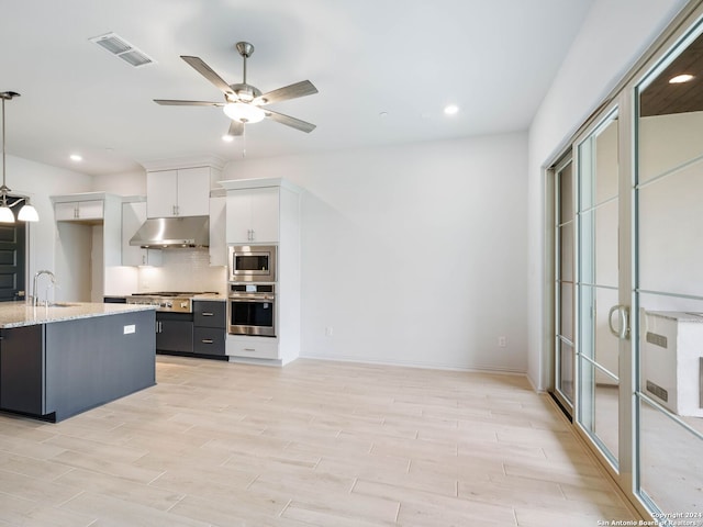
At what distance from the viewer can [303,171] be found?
16.7 feet

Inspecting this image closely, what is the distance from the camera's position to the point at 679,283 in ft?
5.11

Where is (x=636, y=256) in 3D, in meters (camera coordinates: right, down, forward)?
(1.46, -0.04, 1.81)

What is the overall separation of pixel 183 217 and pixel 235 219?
3.29 ft

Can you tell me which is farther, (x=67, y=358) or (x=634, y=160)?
(x=67, y=358)

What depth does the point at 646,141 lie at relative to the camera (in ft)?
5.86

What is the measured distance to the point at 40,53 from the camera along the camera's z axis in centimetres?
266

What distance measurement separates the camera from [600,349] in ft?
7.91

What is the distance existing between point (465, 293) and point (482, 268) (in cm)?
38

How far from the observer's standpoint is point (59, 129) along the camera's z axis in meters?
4.14

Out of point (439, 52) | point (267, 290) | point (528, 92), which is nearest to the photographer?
point (439, 52)

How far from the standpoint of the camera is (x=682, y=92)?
1590 millimetres

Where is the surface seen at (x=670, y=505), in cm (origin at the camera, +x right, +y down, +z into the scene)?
(156, 118, 173)

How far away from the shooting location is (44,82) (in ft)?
10.1

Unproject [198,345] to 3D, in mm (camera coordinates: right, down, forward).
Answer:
(-2126, 1136, 4910)

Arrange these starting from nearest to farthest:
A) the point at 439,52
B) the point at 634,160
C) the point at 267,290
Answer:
the point at 634,160
the point at 439,52
the point at 267,290

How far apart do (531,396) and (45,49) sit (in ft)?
16.5

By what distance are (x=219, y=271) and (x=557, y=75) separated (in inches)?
191

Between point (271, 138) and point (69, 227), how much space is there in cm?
401

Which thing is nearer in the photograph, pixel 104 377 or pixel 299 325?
pixel 104 377

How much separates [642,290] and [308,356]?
13.2 feet

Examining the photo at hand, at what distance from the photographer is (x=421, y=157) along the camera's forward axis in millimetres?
4594

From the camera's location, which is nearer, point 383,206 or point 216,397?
point 216,397
